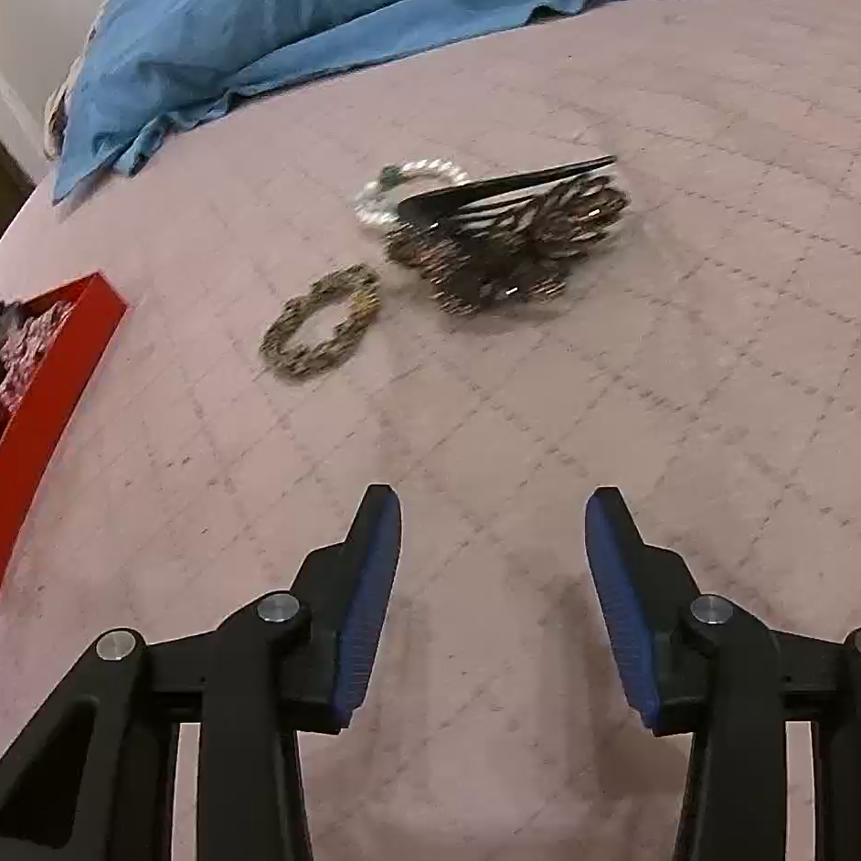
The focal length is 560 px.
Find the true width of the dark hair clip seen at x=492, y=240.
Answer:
5.0 centimetres.
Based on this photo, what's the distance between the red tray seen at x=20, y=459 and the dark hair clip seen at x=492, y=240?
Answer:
29.3 centimetres.
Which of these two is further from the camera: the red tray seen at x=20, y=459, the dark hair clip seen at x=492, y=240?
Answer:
The red tray.
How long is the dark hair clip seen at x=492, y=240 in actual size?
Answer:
9.6 centimetres.
